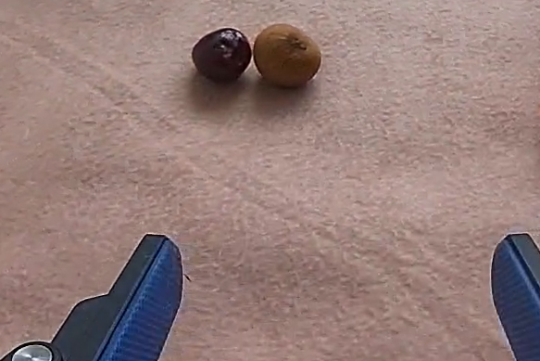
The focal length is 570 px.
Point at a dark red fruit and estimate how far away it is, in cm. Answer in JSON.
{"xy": [221, 54], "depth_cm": 22.5}
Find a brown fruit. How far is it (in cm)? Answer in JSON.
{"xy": [289, 58], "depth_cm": 22.4}
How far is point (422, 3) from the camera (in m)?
0.280
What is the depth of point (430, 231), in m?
0.186
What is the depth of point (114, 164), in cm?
19.6
